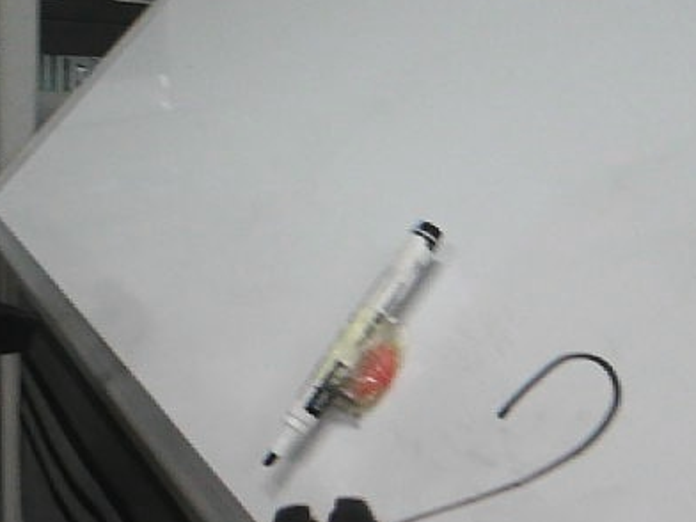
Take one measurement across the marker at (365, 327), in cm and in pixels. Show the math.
True span ≈ 13.7 cm
Edges: (269, 464), (436, 227)
Span in pixels = sqrt((436 - 269)^2 + (464 - 227)^2) = 290 px
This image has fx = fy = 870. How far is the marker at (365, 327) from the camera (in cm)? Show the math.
Distance from the camera = focal length * true span / span in pixels = 870 * 13.7 / 290 = 41.1 cm
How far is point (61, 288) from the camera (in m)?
0.66
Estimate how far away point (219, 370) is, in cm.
48.7
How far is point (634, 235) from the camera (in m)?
0.37
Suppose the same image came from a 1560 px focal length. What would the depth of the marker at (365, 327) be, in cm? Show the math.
Distance from the camera = focal length * true span / span in pixels = 1560 * 13.7 / 290 = 73.7 cm
